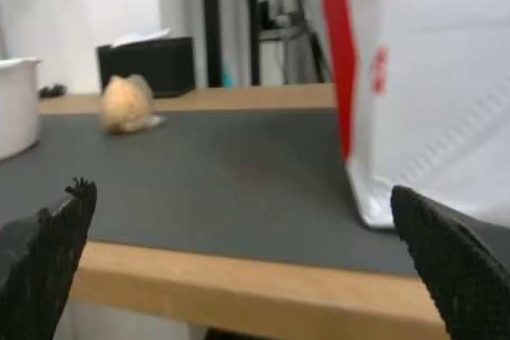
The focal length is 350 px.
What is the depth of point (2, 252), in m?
0.084
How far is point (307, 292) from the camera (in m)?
0.185
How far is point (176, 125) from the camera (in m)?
0.543
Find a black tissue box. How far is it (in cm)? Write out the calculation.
Location: (162, 61)
Edge pixels: (100, 72), (193, 65)
Size in the image = √((193 - 100)² + (72 - 65)²) = 93 px
True size ≈ 21.5 cm
Distance from the camera = focal length · true size / size in the image = 350 · 21.5 / 93 = 80.9 cm
